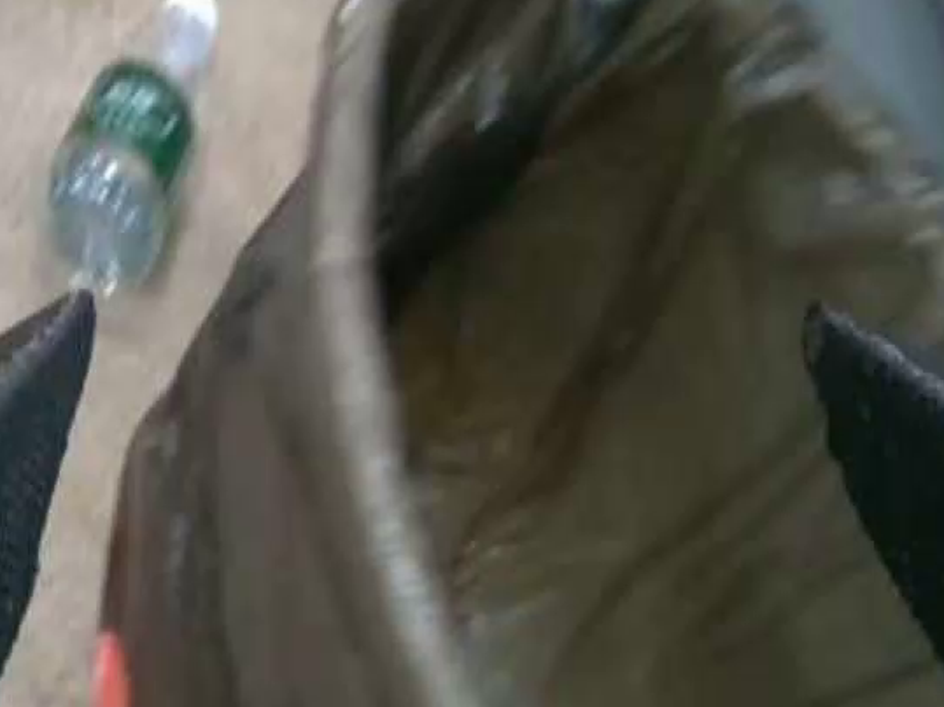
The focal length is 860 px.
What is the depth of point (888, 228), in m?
0.256
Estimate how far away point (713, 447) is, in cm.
30.3
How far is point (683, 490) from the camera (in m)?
0.315
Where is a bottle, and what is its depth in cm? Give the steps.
Location: (126, 167)
Opposite edges: (71, 119), (191, 148)
Size in pixels = sqrt((191 - 71)^2 + (148 - 119)^2) = 123 px
True size ≈ 5.2 cm
Depth = focal length * true size / size in pixels = 860 * 5.2 / 123 = 36.4 cm
